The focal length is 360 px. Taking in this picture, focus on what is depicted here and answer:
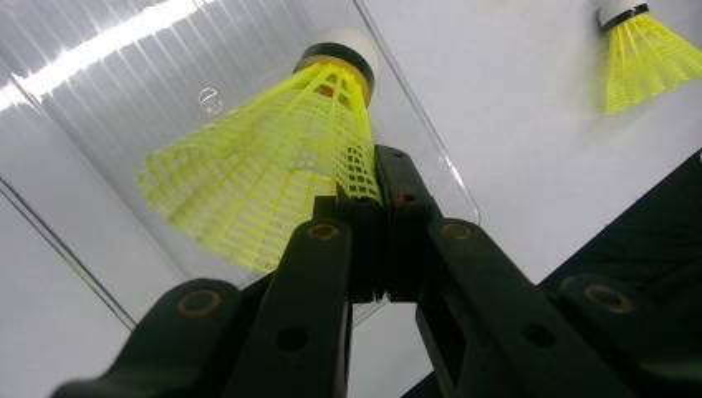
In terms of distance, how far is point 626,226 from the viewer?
1.169ft

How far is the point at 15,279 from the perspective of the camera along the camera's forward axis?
19.7 cm

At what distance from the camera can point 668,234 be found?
374mm

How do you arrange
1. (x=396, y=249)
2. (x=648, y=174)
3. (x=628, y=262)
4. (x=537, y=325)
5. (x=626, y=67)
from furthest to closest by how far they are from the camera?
1. (x=628, y=262)
2. (x=648, y=174)
3. (x=626, y=67)
4. (x=396, y=249)
5. (x=537, y=325)

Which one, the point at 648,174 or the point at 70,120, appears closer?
the point at 70,120

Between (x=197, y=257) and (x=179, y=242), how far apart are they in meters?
0.014

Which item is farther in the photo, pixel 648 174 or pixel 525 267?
pixel 648 174

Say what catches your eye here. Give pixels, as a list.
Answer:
- dark-banded white cork [346,47]

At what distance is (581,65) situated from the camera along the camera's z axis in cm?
27.3

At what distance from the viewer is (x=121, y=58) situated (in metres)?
0.196

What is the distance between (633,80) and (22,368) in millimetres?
420

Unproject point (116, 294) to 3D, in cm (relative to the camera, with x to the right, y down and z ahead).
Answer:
(-13.8, 5.6, 21.0)

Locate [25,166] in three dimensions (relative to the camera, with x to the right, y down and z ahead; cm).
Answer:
(-17.5, -1.8, 19.2)

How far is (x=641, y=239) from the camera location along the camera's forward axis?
1.189ft

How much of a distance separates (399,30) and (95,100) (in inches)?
7.28

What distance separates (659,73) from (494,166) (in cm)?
11.6

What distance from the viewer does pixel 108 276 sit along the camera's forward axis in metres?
0.208

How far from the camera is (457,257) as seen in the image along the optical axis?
71 mm
